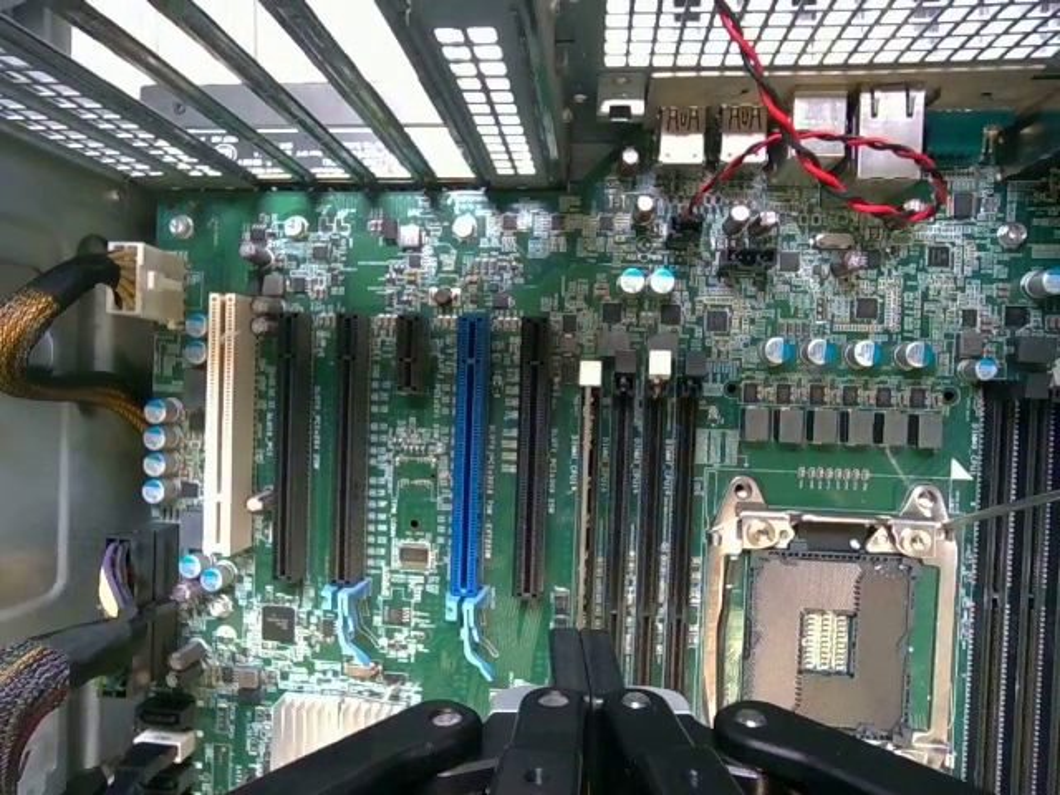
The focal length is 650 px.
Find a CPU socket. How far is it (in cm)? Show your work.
Pixel: (828, 620)
Endpoints: (704, 616), (954, 627)
Size in pixels = sqrt((954 - 704)^2 + (627 - 616)^2) = 250 px
Physical size: about 7.7 cm
Depth = focal length * physical size / size in pixels = 650 * 7.7 / 250 = 20.0 cm
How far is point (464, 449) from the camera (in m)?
0.211
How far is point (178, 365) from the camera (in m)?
0.227
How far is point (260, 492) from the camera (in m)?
0.221
